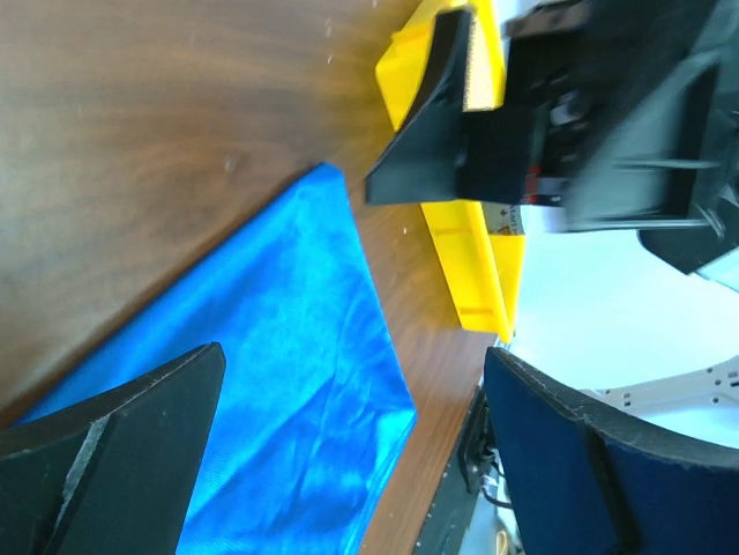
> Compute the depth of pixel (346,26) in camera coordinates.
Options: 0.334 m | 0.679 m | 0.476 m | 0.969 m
0.334 m
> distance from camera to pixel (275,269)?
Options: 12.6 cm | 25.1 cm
25.1 cm
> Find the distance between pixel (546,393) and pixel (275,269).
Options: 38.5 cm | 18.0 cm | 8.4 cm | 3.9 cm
18.0 cm
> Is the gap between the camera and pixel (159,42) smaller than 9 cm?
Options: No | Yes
No
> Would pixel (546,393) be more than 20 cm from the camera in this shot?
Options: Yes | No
No
